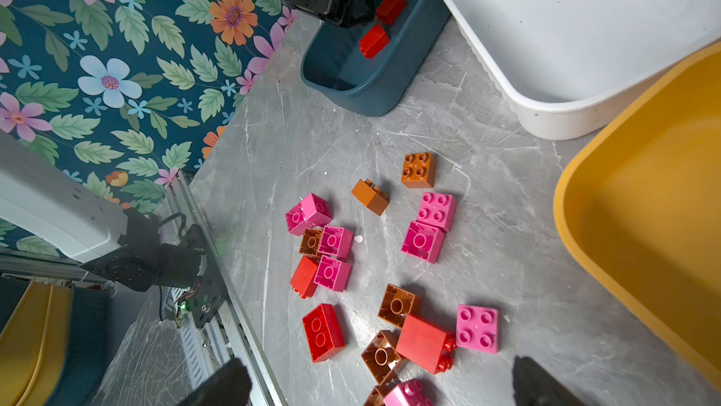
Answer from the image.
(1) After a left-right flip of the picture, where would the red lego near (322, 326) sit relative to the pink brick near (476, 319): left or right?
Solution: Right.
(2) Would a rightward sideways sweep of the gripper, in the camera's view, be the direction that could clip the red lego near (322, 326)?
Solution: No.
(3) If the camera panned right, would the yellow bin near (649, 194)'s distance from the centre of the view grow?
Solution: No.
